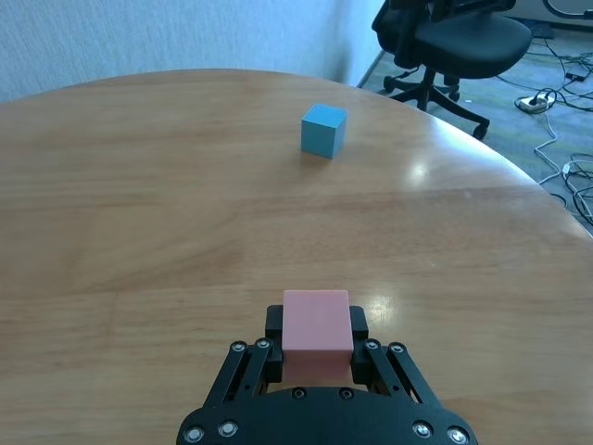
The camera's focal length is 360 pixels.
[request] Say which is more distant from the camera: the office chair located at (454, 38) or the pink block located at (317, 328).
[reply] the office chair
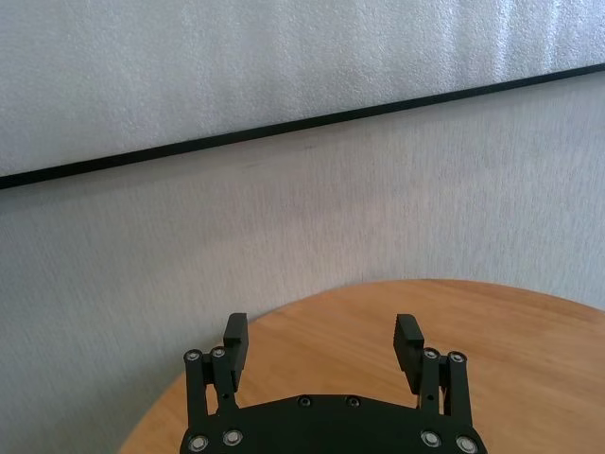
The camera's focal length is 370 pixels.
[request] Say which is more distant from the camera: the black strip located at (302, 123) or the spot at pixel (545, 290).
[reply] the spot at pixel (545, 290)
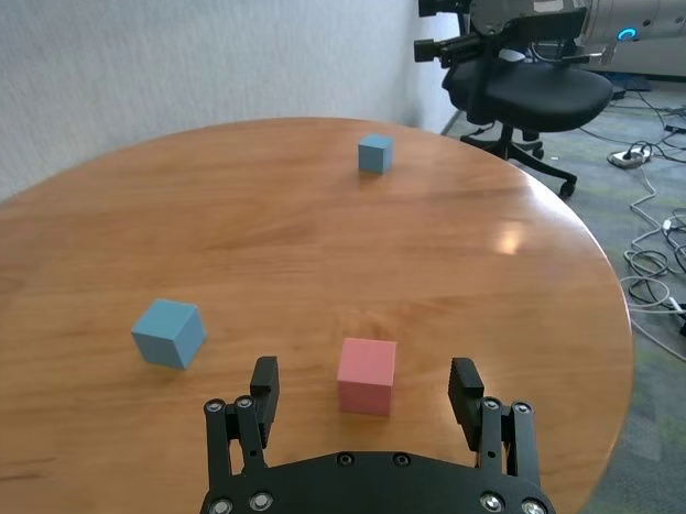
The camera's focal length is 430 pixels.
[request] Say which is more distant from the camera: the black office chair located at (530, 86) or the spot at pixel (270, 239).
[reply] the black office chair located at (530, 86)
